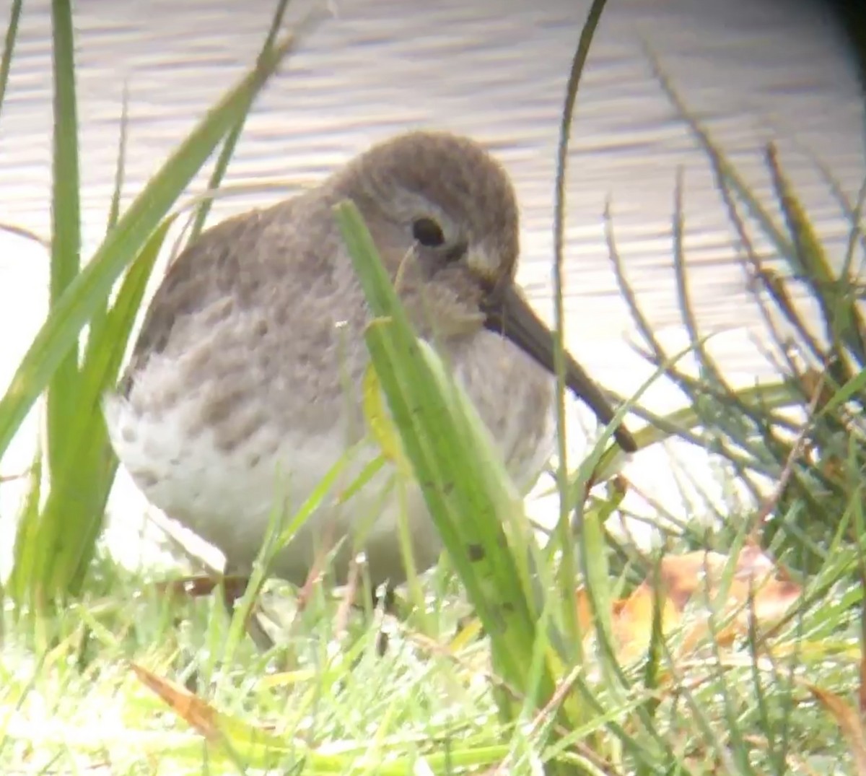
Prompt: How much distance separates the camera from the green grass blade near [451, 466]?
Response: Roughly 12.3 in

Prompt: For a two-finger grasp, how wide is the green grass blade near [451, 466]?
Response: Roughly 0.4 in

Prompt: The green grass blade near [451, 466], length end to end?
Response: Roughly 2.8 in

